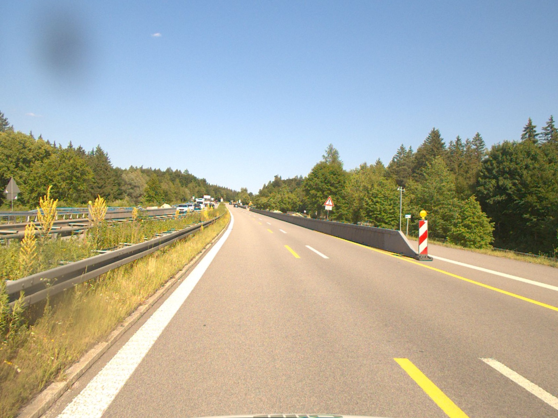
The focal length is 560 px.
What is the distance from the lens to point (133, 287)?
8.01 metres

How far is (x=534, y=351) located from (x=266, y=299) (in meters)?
4.57

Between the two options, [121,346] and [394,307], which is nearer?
[121,346]

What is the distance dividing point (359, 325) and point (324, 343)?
1181 millimetres

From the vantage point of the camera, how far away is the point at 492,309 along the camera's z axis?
8766 millimetres

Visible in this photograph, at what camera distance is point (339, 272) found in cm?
1380

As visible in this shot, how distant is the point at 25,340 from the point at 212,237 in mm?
19837

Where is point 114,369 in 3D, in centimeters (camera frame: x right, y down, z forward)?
(-157, 146, 534)

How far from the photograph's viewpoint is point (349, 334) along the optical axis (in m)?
6.94

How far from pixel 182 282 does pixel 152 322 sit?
401cm

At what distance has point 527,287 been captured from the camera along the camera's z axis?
37.1ft

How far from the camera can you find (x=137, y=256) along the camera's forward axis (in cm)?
1088

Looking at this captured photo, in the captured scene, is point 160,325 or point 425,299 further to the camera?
point 425,299

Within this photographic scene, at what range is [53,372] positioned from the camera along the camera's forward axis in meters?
4.61

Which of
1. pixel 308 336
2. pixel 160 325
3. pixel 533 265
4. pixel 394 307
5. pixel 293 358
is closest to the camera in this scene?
pixel 293 358

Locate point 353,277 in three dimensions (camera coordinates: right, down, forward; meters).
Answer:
(1.68, 1.46, 12.73)

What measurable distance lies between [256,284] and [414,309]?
3.65 metres

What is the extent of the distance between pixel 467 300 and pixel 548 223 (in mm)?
50134

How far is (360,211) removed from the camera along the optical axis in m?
58.2

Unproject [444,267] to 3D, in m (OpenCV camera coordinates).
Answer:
(4.41, 1.49, 15.08)

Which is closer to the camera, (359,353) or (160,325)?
(359,353)

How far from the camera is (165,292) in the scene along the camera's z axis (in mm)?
9950

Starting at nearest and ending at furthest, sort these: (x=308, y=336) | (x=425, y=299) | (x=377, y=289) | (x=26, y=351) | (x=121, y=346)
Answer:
(x=26, y=351) < (x=121, y=346) < (x=308, y=336) < (x=425, y=299) < (x=377, y=289)
